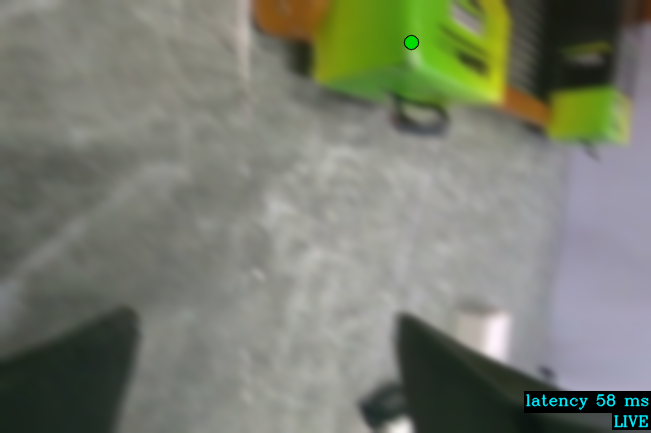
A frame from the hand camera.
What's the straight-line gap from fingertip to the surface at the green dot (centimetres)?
13
